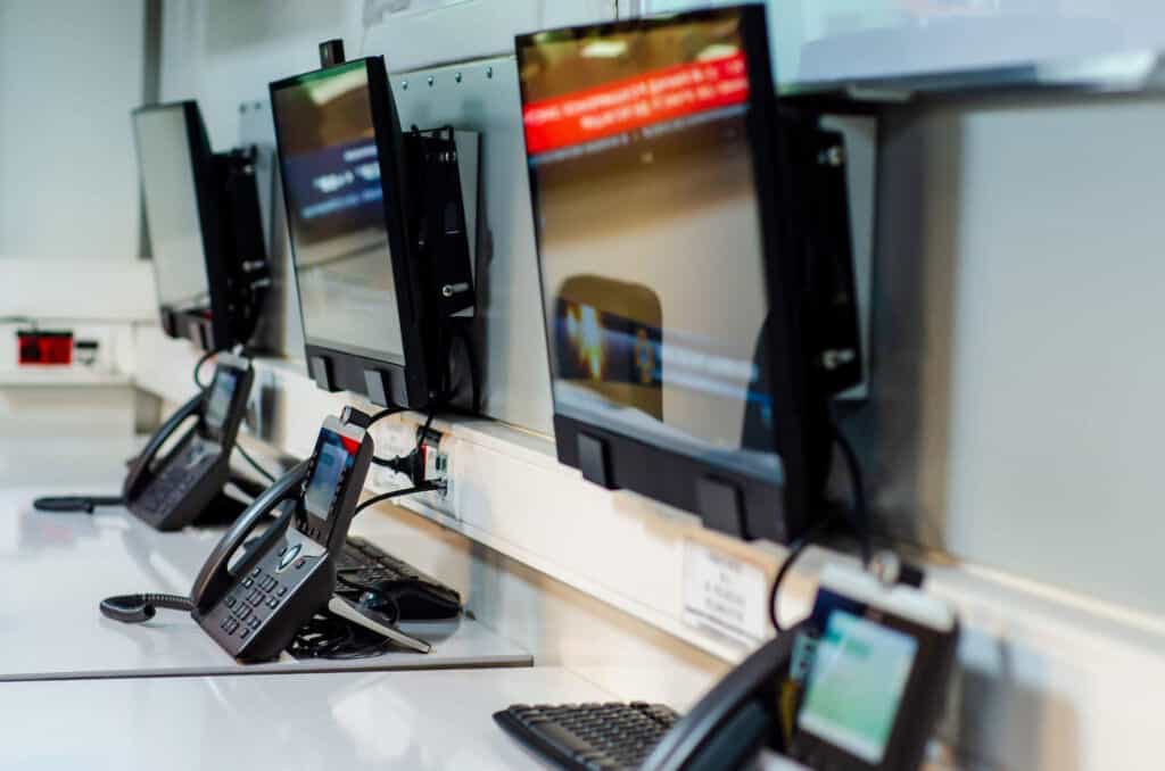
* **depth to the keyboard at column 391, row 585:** 6.6 feet
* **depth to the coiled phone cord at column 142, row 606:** 6.6 feet
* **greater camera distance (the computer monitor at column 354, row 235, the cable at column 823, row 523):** The computer monitor
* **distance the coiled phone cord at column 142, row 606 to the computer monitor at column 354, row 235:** 1.4 feet
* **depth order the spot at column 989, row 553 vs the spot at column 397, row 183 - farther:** The spot at column 397, row 183
